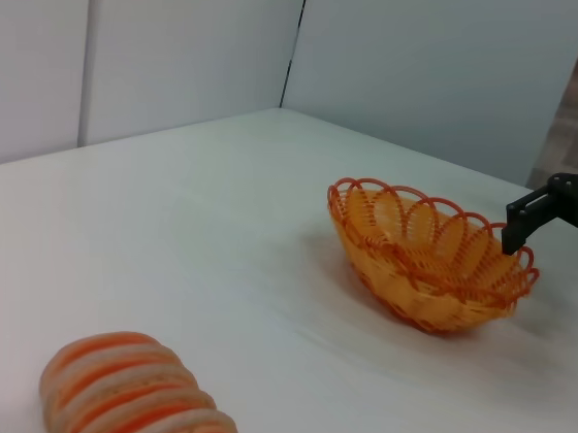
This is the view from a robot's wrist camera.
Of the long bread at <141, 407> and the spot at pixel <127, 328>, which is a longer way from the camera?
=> the spot at pixel <127, 328>
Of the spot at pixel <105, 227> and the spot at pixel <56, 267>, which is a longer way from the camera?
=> the spot at pixel <105, 227>
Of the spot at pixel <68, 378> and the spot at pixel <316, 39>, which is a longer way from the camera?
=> the spot at pixel <316, 39>
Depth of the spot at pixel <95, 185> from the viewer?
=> about 0.503 m
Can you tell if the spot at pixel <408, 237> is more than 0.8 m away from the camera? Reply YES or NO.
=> NO
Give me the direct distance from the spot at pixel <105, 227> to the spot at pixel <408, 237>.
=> about 0.234 m
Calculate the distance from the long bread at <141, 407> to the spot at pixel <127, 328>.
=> about 0.109 m
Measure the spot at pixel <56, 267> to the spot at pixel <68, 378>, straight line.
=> about 0.142 m
